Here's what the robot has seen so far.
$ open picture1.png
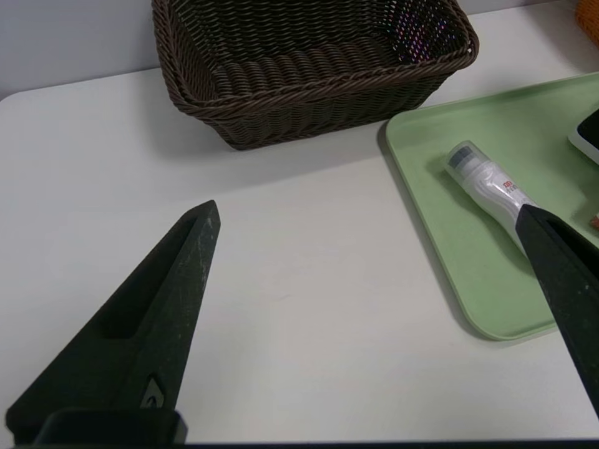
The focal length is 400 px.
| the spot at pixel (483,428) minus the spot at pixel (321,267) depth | -3.1 in |
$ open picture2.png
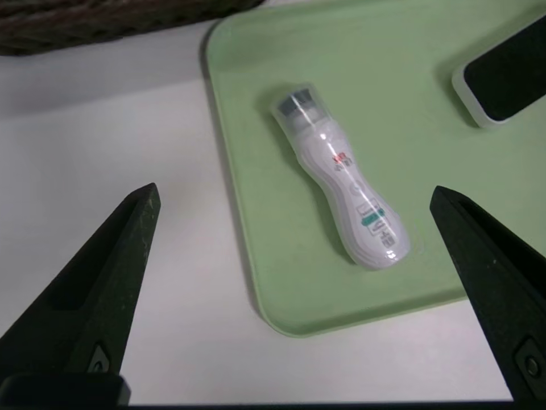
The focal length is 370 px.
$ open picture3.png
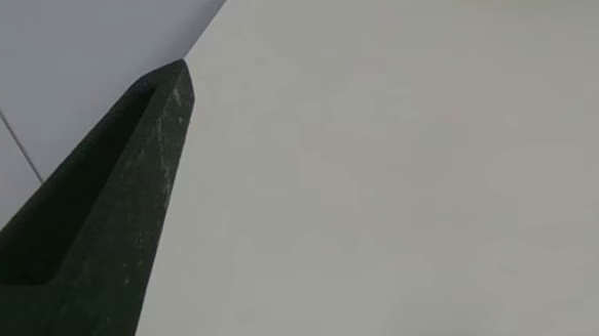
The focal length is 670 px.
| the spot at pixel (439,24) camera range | 16.3 in |
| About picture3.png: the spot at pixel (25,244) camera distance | 3.4 in |
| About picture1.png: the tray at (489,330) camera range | 12.8 in |
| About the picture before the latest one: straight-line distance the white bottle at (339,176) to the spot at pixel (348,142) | 1.2 in |
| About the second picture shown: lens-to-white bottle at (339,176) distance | 10.7 in |
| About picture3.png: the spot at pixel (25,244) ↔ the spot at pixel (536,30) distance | 14.0 in |
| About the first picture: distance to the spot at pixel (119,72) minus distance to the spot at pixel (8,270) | 5.0 in |
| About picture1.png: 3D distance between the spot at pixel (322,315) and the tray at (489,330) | 5.6 in |
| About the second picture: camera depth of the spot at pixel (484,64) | 11.6 in |
